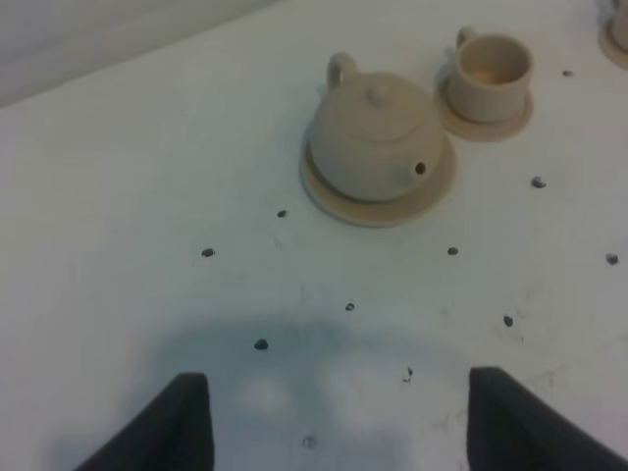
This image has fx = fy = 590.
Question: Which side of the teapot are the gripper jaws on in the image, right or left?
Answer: left

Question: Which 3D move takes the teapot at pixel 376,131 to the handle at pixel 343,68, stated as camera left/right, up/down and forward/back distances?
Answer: left: 1.8cm / up: 5.0cm / forward: 4.0cm

